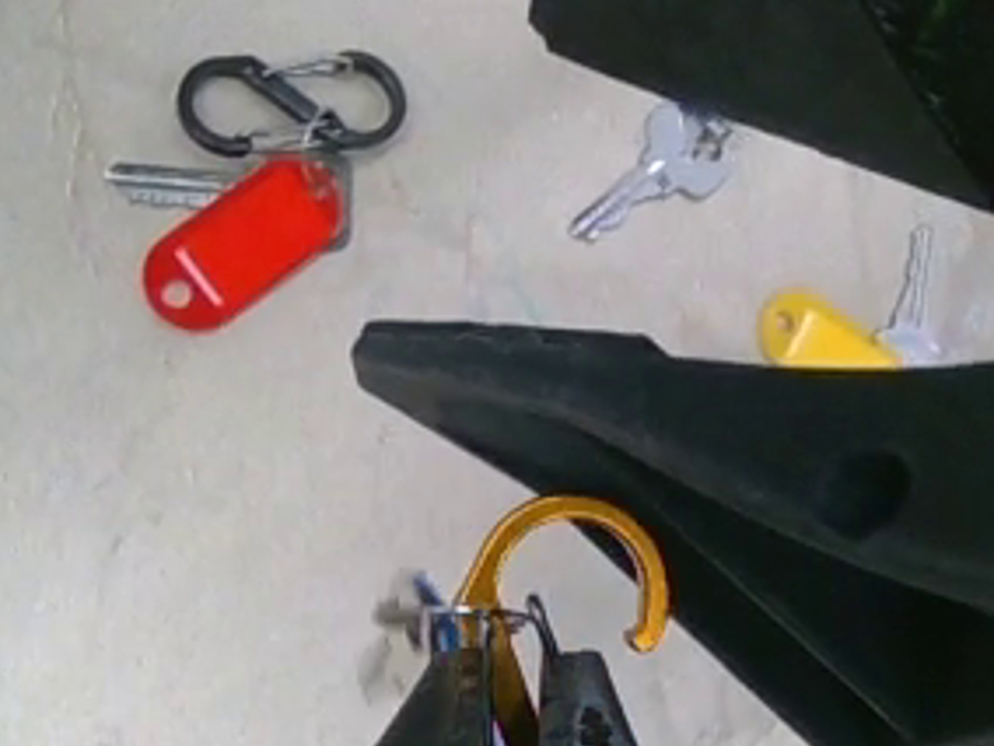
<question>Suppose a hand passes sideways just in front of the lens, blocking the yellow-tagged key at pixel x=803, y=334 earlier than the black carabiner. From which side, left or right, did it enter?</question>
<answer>Right.</answer>
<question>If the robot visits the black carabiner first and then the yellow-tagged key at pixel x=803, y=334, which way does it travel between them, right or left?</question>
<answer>Right.</answer>
